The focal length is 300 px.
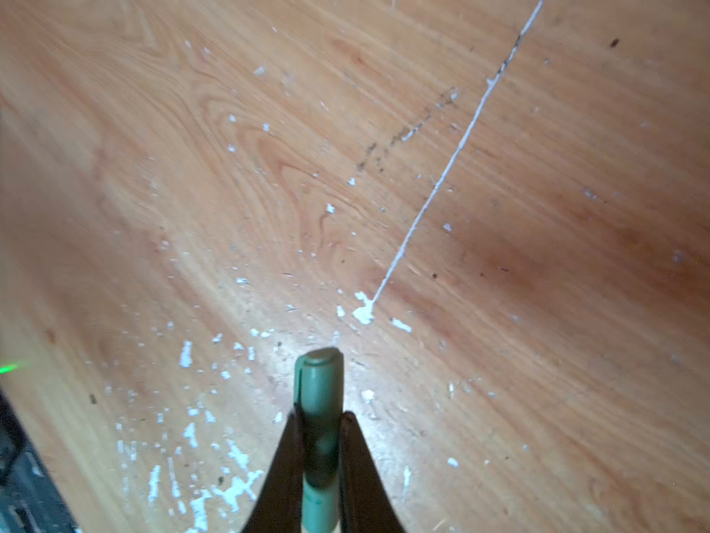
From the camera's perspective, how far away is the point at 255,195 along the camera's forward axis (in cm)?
18.4

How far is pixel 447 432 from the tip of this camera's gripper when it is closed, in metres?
0.094

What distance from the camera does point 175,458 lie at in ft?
0.720

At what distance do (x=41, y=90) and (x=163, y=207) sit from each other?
18.7cm

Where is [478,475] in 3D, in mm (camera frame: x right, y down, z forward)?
(60, 97, 159)

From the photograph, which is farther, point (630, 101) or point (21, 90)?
point (21, 90)

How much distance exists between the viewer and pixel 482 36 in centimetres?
14.3

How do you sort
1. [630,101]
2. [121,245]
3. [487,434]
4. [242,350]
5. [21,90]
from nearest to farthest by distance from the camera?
[630,101], [487,434], [242,350], [121,245], [21,90]

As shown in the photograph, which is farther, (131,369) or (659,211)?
(131,369)

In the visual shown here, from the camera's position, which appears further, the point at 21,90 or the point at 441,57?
the point at 21,90

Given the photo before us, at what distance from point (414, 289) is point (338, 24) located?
0.142 m

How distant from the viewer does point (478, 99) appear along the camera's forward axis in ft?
0.479

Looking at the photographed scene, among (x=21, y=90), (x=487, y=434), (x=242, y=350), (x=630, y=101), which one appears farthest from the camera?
(x=21, y=90)

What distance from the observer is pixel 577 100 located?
0.136 meters

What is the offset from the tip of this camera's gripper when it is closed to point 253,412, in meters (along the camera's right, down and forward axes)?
(-0.057, 0.043, 0.101)

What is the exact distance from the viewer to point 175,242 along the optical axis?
8.07 inches

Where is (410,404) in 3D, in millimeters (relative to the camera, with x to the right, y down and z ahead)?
(28, 69, 165)

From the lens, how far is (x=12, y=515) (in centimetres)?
29.7

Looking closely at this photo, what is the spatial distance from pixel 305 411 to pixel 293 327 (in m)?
0.099

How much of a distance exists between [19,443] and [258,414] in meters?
0.324

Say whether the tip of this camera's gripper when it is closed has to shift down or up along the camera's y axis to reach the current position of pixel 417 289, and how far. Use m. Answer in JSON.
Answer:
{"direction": "up", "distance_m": 0.037}

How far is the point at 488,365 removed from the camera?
15.4 centimetres

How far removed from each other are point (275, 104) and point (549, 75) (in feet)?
0.455

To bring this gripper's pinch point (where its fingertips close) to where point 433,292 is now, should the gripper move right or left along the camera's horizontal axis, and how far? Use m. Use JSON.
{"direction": "right", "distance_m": 0.051}

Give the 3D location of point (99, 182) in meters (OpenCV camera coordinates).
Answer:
(-0.215, -0.066, 0.225)

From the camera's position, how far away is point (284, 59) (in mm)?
171

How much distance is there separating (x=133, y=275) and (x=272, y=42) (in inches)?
7.51
